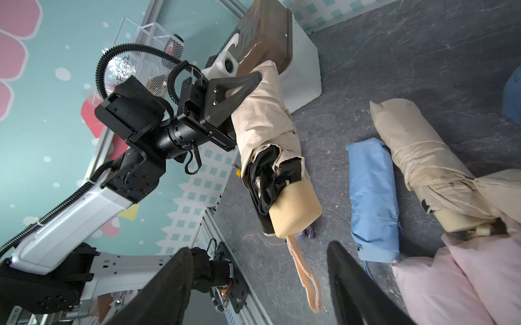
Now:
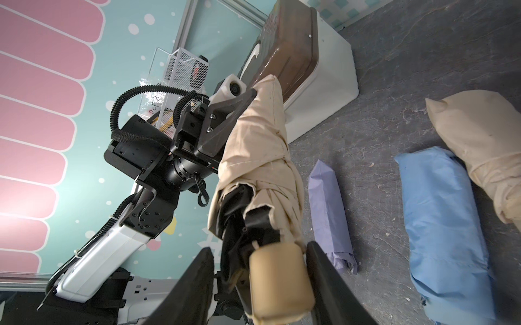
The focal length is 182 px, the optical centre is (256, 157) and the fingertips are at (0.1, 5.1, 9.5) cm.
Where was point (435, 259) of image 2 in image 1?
[368, 218]
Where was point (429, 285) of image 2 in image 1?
[363, 236]
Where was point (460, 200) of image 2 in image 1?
[385, 176]
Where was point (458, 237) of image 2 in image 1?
[382, 201]
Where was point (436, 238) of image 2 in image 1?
[369, 203]
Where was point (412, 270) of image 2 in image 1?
[352, 228]
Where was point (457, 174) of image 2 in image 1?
[385, 157]
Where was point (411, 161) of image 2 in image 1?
[357, 148]
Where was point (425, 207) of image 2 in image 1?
[364, 181]
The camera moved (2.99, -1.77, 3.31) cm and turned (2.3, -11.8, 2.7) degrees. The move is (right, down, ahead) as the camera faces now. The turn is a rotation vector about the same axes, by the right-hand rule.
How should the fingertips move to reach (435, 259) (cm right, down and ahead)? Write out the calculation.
In image 1: (368, 218)
Lens distortion: small
With the camera's turn undone = (368, 218) rotated by (-2.3, 11.8, -2.7) degrees = (434, 230)
Shift in y = 230 - 259 = -29 px
Pixels from centre = 230 - 157 = 73 px
Depth = (focal length · move down - pixels from centre · move ahead) / shift = (182 · (-1.77) - 73 · 3.31) / (-29) = (-322.14 - 241.63) / (-29) = -563.77 / (-29) = 19.4 cm
Right of the camera ≈ 19.2 cm
Down from the camera ≈ 10.2 cm
From the fingertips = (right, down, depth) - fingertips = (19.2, 10.2, 19.4) - (0.1, 5.1, 9.5) = (19.1, 5.1, 9.9) cm
Between the fingers? no
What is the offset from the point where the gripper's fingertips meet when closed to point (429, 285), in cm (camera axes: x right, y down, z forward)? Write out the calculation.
In image 1: (363, 236)
Lens distortion: small
With the camera's turn undone = (363, 236) rotated by (-2.3, 11.8, -2.7) degrees = (429, 252)
Shift in y = 252 - 285 = -33 px
Pixels from centre = 252 - 157 = 95 px
Depth = (focal length · move down - pixels from centre · move ahead) / shift = (182 · (-1.77) - 95 · 3.31) / (-33) = (-322.14 - 314.45) / (-33) = -636.59 / (-33) = 19.3 cm
Right of the camera ≈ 18.4 cm
Down from the camera ≈ 12.7 cm
From the fingertips = (right, down, depth) - fingertips = (18.4, 12.7, 19.3) - (0.1, 5.1, 9.5) = (18.3, 7.6, 9.8) cm
Between the fingers? no
